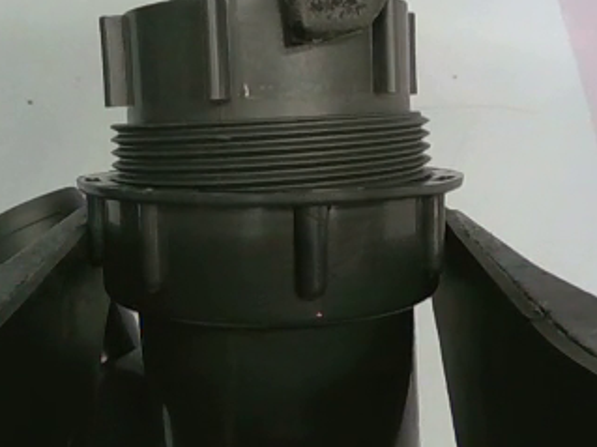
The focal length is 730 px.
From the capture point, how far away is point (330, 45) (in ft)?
0.355

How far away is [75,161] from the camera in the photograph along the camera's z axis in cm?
33.6

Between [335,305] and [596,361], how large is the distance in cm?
4.2

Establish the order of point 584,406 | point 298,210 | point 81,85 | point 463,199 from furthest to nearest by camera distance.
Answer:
point 463,199, point 81,85, point 298,210, point 584,406

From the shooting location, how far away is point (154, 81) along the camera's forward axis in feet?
0.362

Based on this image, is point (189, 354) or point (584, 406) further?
point (189, 354)

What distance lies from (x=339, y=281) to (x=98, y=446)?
6.3 centimetres

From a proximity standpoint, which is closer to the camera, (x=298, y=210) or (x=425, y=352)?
(x=298, y=210)

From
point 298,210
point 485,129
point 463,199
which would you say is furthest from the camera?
point 485,129

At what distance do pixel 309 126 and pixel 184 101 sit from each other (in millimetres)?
19

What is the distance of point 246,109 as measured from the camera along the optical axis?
106mm

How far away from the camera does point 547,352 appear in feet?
0.286

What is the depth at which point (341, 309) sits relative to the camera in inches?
4.39

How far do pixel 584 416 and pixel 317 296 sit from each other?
42mm

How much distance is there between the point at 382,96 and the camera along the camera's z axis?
0.375 feet

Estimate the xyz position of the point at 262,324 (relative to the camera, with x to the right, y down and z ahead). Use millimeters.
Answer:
(-5, 15, 110)

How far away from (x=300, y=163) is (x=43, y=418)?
51 mm

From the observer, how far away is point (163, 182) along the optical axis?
0.364ft

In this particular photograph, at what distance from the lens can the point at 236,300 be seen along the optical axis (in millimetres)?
109

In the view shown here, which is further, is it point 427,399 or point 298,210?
point 427,399

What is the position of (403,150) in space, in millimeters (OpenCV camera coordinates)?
(16, -12, 115)

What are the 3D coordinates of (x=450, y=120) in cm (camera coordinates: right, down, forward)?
(11.1, -7.6, 53.7)
